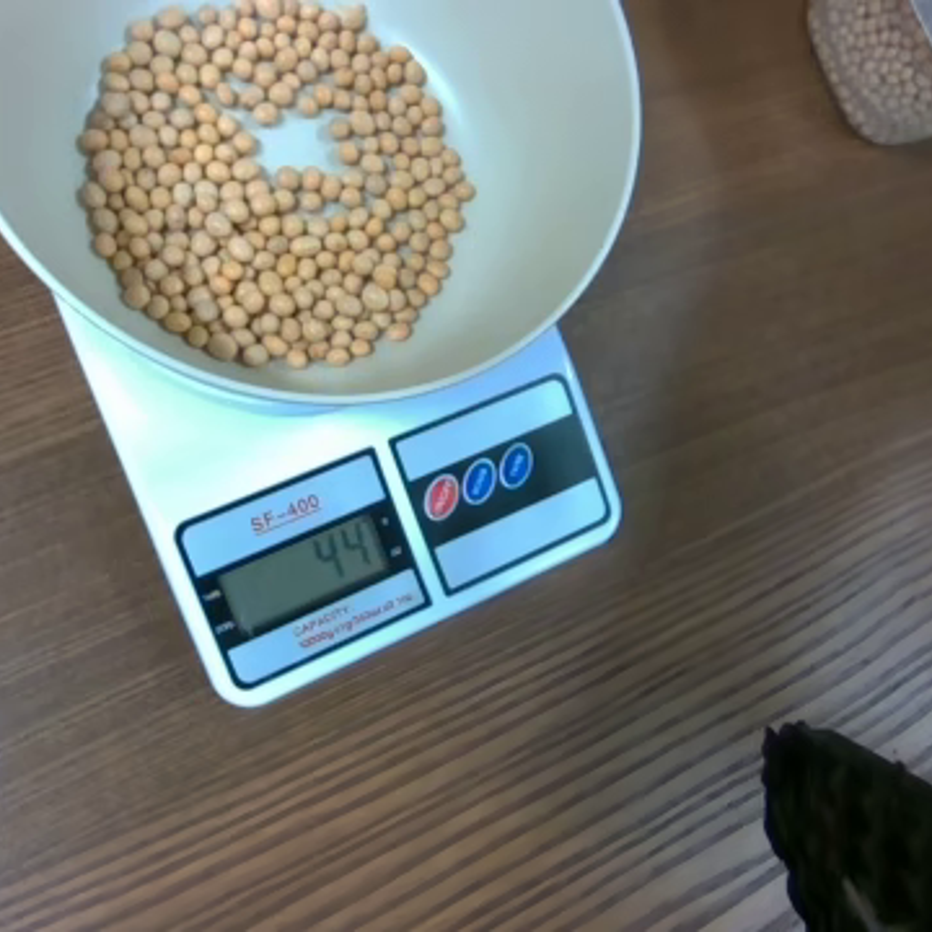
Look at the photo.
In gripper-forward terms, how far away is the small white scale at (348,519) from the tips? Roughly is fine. 6 in
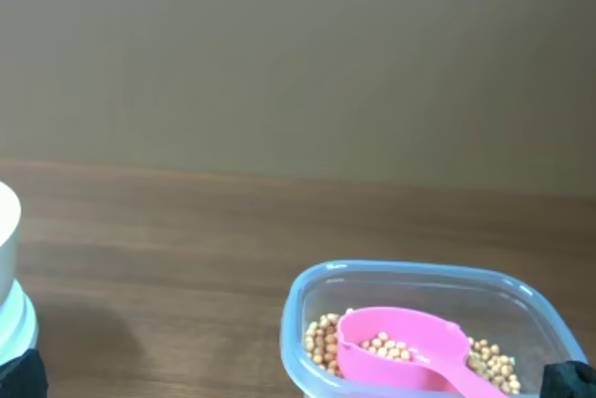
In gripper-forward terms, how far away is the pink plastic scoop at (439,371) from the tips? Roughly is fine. 5 in
